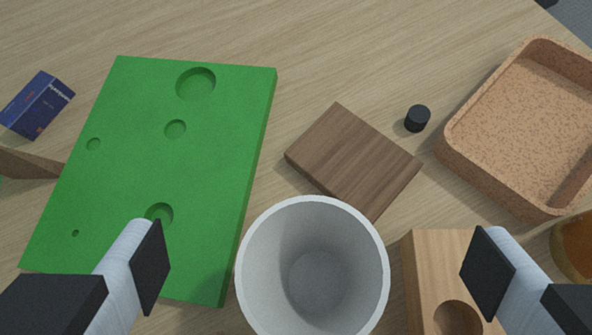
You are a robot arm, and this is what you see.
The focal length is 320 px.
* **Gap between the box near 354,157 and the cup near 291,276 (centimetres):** 2.6
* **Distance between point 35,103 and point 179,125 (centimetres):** 13.4
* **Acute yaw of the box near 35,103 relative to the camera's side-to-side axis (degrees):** 61
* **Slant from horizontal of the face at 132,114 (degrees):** 0
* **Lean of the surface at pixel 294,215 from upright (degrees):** 6
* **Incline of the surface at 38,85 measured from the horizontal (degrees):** 0
